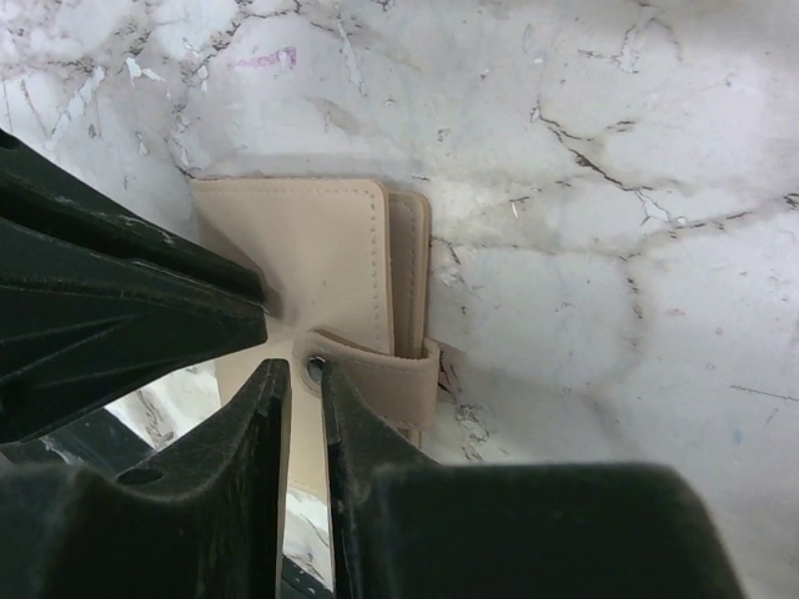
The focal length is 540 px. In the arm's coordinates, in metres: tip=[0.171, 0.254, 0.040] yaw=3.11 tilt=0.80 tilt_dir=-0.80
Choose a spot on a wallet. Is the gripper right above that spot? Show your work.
Wallet: pixel (330, 236)
Spot straight below the gripper: (360, 338)
Error right in the image ≈ 0.000 m
Error up in the image ≈ 0.036 m
Image right, in the arm's axes = (cos(yaw), sin(yaw)) = (cos(3.11), sin(3.11)) = (-1.000, 0.032)
Image up, in the arm's axes = (-sin(yaw), cos(yaw)) = (-0.032, -1.000)
Move = error right × image right + error up × image up = 0.000 × (-1.000, 0.032) + 0.036 × (-0.032, -1.000) = (-0.001, -0.036) m
New position = tip + move = (0.171, 0.254) + (-0.001, -0.036) = (0.170, 0.218) m
Distance to move = √((-0.001)² + (-0.036)²) = 0.036 m
Lined up (within 0.02 m)? 0.036 ≥ 0.02, so no
